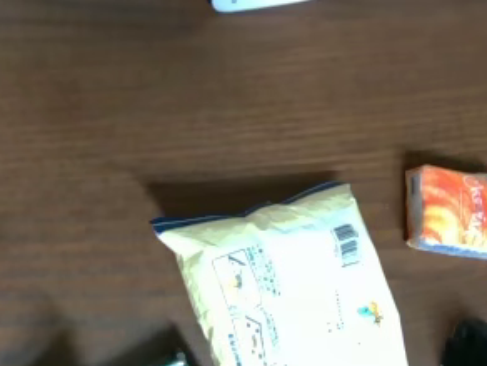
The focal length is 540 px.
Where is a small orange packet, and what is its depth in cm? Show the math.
Location: (461, 204)
Endpoints: (463, 172), (463, 254)
Size in the image = 254 - 172 = 82 px
Actual size ≈ 5.2 cm
Distance = focal length · actual size / size in the image = 540 · 5.2 / 82 = 34.2 cm
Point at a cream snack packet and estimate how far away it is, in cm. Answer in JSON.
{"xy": [294, 306], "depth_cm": 29.4}
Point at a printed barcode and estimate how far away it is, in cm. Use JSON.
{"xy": [346, 233], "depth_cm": 31.4}
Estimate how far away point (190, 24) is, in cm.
37.3
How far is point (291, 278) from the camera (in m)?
0.292
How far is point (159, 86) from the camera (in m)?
0.360
